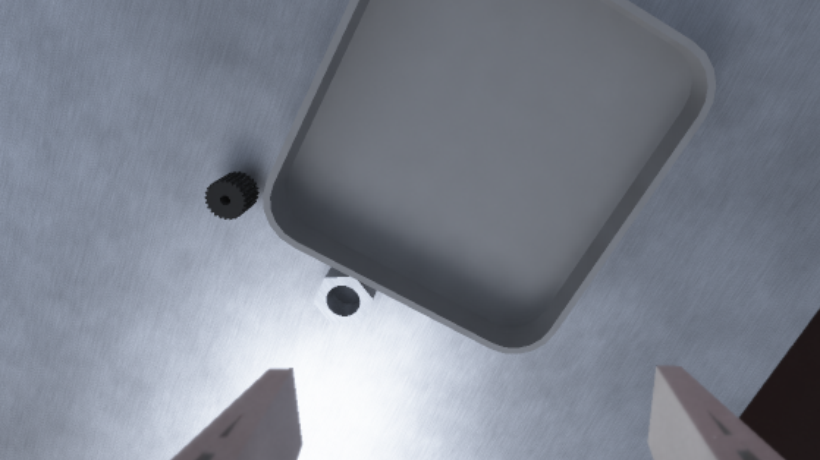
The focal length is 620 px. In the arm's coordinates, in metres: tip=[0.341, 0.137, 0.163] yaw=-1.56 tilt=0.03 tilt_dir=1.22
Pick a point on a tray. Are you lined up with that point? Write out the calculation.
Tray: pixel (486, 144)
Going straight down, the gripper lands at: (486, 140)
Error right in the image ≈ 0.000 m
Error up in the image ≈ -0.002 m
Image right, in the arm's axes = (cos(yaw), sin(yaw)) = (cos(-1.56), sin(-1.56)) = (0.011, -1.000)
Image up, in the arm's axes = (-sin(yaw), cos(yaw)) = (1.000, 0.011)
Move = error right * image right + error up * image up = 0.000 * (0.011, -1.000) + (-0.002) * (1.000, 0.011) = (-0.002, 0.000) m
Goal = tip + move = (0.341, 0.137) + (-0.002, 0.000) = (0.339, 0.137) m
Distance to move = sqrt((-0.002)^2 + 0.000^2) = 0.002 m
Lined up (within 0.02 m)? 0.002 < 0.02, so yes
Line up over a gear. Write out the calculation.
Gear: pixel (232, 195)
Going straight down, the gripper lands at: (486, 140)
Error right in the image ≈ -0.145 m
Error up in the image ≈ -0.028 m
Image right, in the arm's axes = (cos(yaw), sin(yaw)) = (cos(-1.56), sin(-1.56)) = (0.011, -1.000)
Image up, in the arm's axes = (-sin(yaw), cos(yaw)) = (1.000, 0.011)
Move = error right * image right + error up * image up = -0.145 * (0.011, -1.000) + (-0.028) * (1.000, 0.011) = (-0.030, 0.145) m
Goal = tip + move = (0.341, 0.137) + (-0.030, 0.145) = (0.311, 0.282) m
Distance to move = sqrt((-0.030)^2 + 0.145^2) = 0.148 m
Already lined up (within 0.02 m)? 0.148 >= 0.02, so no
